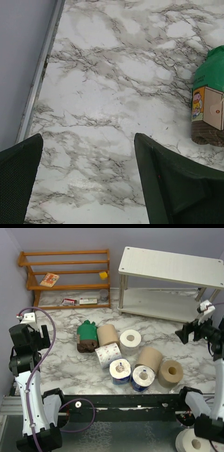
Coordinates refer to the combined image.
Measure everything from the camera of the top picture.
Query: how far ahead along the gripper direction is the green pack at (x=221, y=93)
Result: 0.114 m
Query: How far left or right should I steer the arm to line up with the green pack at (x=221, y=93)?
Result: 0.194 m to the right
